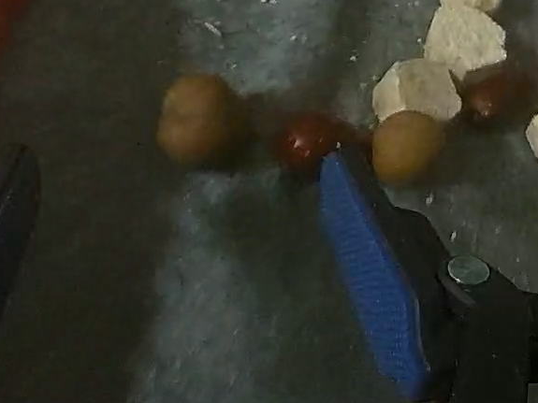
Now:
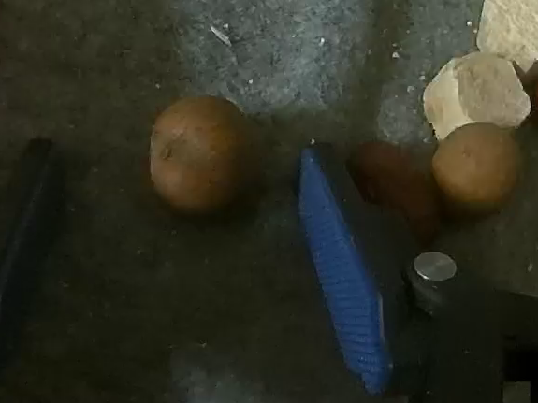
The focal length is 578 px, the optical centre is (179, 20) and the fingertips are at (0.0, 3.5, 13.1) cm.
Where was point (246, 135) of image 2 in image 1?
[229, 106]
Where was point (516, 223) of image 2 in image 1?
[445, 200]
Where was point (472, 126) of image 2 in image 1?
[406, 113]
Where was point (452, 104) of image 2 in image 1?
[392, 95]
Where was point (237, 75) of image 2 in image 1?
[224, 59]
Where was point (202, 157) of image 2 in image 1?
[195, 121]
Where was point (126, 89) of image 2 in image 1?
[136, 63]
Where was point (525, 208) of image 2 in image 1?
[453, 189]
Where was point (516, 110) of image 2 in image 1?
[448, 106]
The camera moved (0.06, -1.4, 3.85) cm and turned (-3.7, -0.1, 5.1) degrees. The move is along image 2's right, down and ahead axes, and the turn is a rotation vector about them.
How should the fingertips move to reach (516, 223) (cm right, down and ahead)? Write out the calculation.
Match in image 1: (445, 200)
Lens distortion: too large to triangulate
Depth by eye ≈ 12.1 cm
Right of the camera ≈ 8.5 cm
Down from the camera ≈ 5.1 cm
Offset = (right, down, depth) − fingertips = (8.5, 5.1, 12.1) − (0.0, 3.5, 13.1) = (8.5, 1.6, -1.0) cm
Is that point where the fingertips would close? no
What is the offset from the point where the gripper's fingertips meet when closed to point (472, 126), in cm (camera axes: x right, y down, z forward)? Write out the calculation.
Match in image 1: (406, 113)
Lens distortion: too large to triangulate
Depth by eye ≈ 11.6 cm
Right of the camera ≈ 6.6 cm
Down from the camera ≈ 2.4 cm
Offset = (right, down, depth) − fingertips = (6.6, 2.4, 11.6) − (0.0, 3.5, 13.1) = (6.6, -1.1, -1.5) cm
Is that point where the fingertips would close? no
